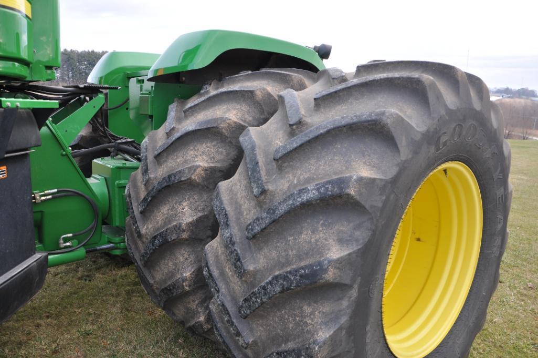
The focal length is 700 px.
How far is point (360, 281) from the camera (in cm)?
366.6
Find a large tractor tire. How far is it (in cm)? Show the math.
Pixel: (192, 185)
Edge pixels: (151, 297), (242, 73)
Span in the image = √((242 - 151)² + (297 - 73)²) = 242 px
True span ≈ 149.7 cm
Distance = focal length × true span / span in the image = 700 × 149.7 / 242 = 433.0 cm
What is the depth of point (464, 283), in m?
4.886
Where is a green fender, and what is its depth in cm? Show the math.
Pixel: (221, 50)
Edge pixels: (154, 63), (314, 50)
Span in the image = √((314 - 154)² + (63 - 50)²) = 161 px
True span ≈ 110.4 cm
Distance = focal length × true span / span in the image = 700 × 110.4 / 161 = 480.0 cm
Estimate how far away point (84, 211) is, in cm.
486.1
